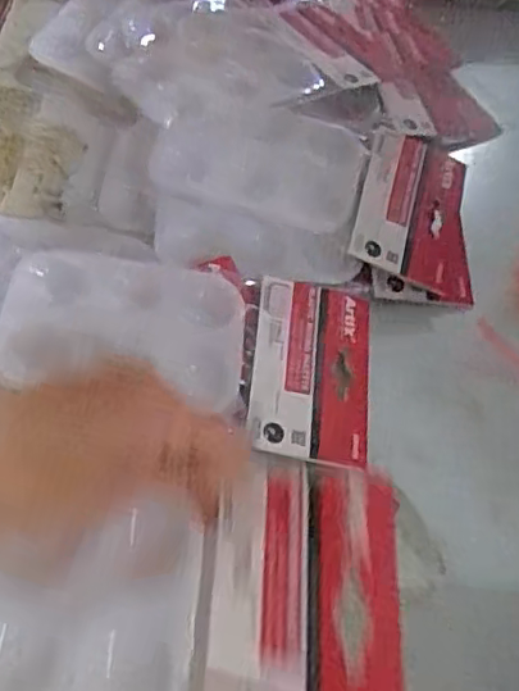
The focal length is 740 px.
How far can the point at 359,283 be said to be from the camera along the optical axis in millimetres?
429

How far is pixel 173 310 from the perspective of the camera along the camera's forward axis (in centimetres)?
38.7

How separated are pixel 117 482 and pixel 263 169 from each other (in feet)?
0.761

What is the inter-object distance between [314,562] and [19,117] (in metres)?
0.385

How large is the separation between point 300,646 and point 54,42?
1.515ft

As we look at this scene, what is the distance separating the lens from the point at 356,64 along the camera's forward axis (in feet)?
1.609

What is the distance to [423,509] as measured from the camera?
0.368 meters

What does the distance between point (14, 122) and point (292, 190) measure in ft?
0.699

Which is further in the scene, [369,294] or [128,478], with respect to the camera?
[369,294]

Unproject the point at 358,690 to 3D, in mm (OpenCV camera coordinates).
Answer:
(31, 108, 243)

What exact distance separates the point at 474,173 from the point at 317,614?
371mm

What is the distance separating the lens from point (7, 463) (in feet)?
0.892

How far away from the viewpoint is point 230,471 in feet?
0.897

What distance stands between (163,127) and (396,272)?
164 mm

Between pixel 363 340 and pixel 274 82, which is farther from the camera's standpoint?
pixel 274 82

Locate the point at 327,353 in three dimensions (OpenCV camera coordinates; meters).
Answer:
(0.037, 0.004, 0.403)

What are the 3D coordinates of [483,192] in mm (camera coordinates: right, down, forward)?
(160, -109, 526)

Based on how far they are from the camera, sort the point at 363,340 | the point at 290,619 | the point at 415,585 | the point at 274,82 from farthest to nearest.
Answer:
1. the point at 274,82
2. the point at 363,340
3. the point at 415,585
4. the point at 290,619

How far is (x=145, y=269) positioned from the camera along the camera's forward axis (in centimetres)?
39.3

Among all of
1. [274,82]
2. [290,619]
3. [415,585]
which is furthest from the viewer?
[274,82]

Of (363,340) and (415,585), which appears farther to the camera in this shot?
(363,340)

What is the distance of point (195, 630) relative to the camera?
25.9 centimetres

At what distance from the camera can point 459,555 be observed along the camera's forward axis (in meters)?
0.358
